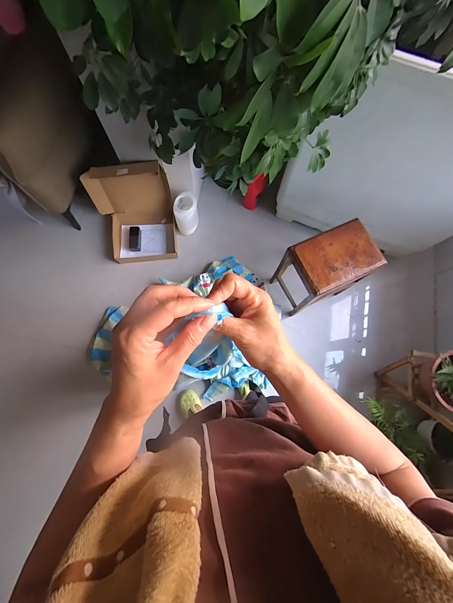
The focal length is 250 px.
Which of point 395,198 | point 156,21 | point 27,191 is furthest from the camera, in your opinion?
point 395,198

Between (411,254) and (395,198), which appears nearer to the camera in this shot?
(395,198)

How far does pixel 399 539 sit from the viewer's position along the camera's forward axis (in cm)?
14.3

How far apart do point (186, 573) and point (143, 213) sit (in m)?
1.420

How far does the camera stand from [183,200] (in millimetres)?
1294

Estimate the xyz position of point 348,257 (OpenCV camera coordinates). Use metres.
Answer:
(0.462, -0.167, 0.968)

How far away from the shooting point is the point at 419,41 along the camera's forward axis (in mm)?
441

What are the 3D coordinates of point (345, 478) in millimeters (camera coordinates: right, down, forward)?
(87, 130, 187)

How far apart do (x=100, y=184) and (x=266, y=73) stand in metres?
1.174

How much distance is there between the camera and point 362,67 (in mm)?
532

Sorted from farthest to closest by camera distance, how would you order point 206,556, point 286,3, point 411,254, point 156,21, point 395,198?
point 411,254 > point 395,198 > point 156,21 > point 286,3 > point 206,556

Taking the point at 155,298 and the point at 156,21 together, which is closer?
the point at 155,298

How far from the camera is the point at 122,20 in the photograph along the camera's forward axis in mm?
280

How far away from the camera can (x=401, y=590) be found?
5.08 inches

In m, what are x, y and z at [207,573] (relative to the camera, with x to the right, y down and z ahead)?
(-0.012, 0.180, 0.168)

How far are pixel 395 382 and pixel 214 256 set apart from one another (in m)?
1.104

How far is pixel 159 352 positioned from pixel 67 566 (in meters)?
0.144

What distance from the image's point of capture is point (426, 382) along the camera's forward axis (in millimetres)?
1055

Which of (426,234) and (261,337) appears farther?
(426,234)

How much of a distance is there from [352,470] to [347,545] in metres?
0.063

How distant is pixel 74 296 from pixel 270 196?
1.215 m

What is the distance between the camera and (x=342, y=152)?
3.709 ft

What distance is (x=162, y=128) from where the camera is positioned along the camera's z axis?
869 millimetres
